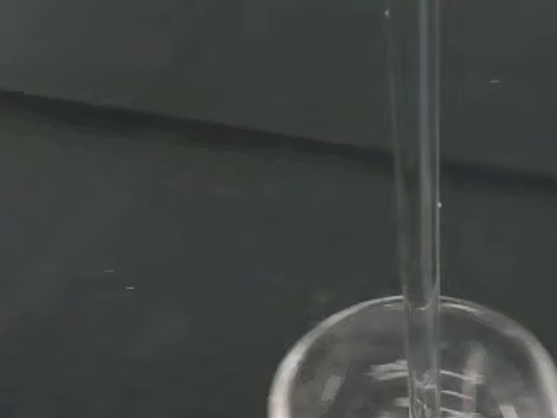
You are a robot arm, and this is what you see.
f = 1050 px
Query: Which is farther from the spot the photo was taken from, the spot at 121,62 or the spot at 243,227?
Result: spot at 121,62
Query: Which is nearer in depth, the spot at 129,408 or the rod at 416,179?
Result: spot at 129,408
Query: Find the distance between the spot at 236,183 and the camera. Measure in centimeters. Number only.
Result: 45.9
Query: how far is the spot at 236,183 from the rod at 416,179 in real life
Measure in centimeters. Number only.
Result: 7.8
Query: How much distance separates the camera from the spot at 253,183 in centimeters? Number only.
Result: 45.8
